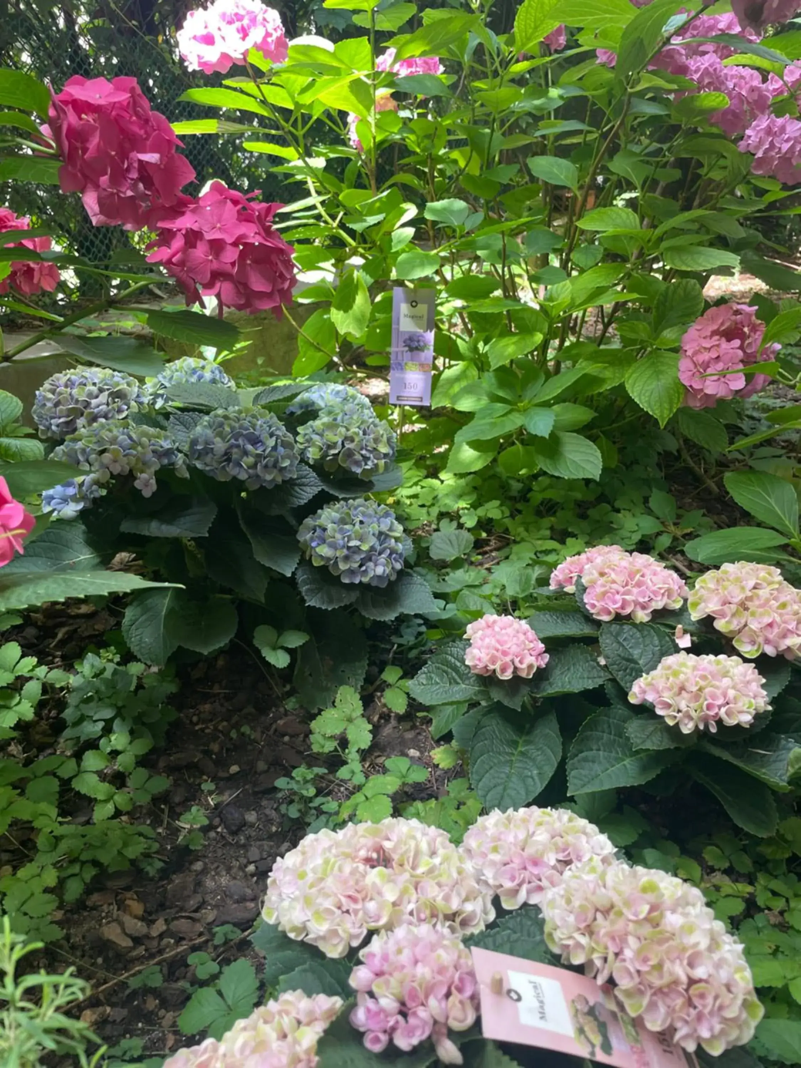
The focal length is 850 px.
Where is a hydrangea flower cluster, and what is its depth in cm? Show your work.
Pixel: (373, 884)
Endpoints: (268, 891), (475, 880)
Size in pixels = sqrt((475 - 268)^2 + (891 - 880)^2) = 207 px
Physical size: about 12.4 cm
Depth = focal length * physical size / size in pixels = 850 * 12.4 / 207 = 50.9 cm
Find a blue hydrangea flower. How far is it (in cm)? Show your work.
Pixel: (110, 462)
Endpoints: (42, 495), (170, 440)
Size in pixels = sqrt((170 - 42)^2 + (495 - 440)^2) = 139 px
Physical size: about 13.6 cm
Depth = focal length * physical size / size in pixels = 850 * 13.6 / 139 = 83.2 cm
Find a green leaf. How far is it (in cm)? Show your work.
Pixel: (114, 354)
Endpoints: (52, 339), (163, 364)
Size in pixels = sqrt((163 - 52)^2 + (364 - 339)^2) = 114 px
Physical size: about 9.3 cm
Depth = focal length * physical size / size in pixels = 850 * 9.3 / 114 = 69.3 cm
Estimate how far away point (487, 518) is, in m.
1.200
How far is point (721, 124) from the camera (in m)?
1.008
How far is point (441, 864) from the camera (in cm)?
51.3
